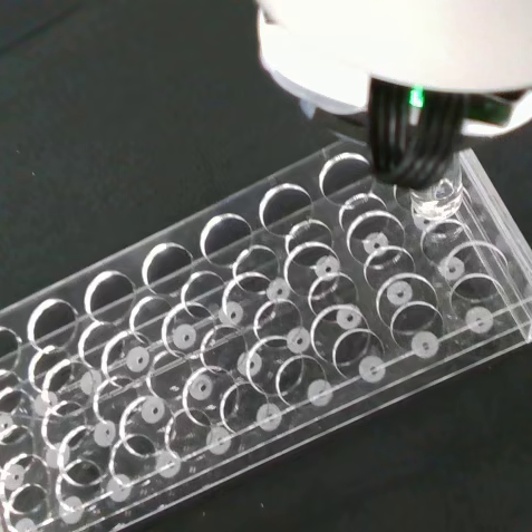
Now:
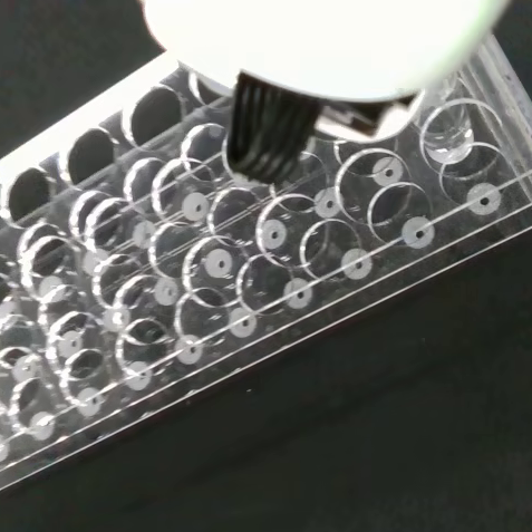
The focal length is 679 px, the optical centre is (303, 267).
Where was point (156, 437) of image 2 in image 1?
out of view
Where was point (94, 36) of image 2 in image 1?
[123, 179]
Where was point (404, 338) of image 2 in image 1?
[385, 467]
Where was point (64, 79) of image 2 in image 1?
[91, 213]
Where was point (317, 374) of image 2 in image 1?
[305, 496]
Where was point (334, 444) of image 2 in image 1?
out of view
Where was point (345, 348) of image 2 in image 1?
[332, 473]
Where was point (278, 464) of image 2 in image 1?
out of view
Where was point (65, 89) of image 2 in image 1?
[91, 222]
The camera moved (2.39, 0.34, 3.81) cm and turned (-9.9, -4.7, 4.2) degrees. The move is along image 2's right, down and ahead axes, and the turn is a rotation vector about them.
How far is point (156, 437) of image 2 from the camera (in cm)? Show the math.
Same point in image 1: out of view, so can't triangulate
Estimated depth ≈ 26.8 cm
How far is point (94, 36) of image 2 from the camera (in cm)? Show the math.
Same point in image 1: (123, 179)
Lens distortion: small
Without the rotation = (123, 179) rotated by (9.9, 4.7, -4.2) degrees = (166, 71)
Parallax in x = 166 - 94 = 72 px
Pixels from centre = 166 - 303 = -137 px
Depth = (focal length × move right - pixels from centre × move ahead) / parallax = (679 × 2.39 - (-137) × 3.81) / 72 = (1622.81 - (-521.97)) / 72 = 2144.78 / 72 = 29.8 cm
